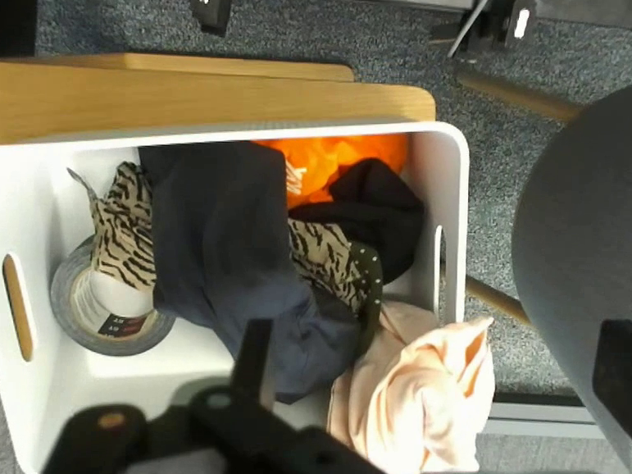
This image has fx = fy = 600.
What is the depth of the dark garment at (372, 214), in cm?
55.5
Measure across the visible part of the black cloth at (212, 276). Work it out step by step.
True size ≈ 11.6 cm
Opposite edges: (154, 303), (288, 242)
Apparent size = sqrt((288 - 154)^2 + (303 - 242)^2) = 147 px
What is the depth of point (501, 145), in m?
1.329
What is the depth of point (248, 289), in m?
0.425
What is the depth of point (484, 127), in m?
1.310
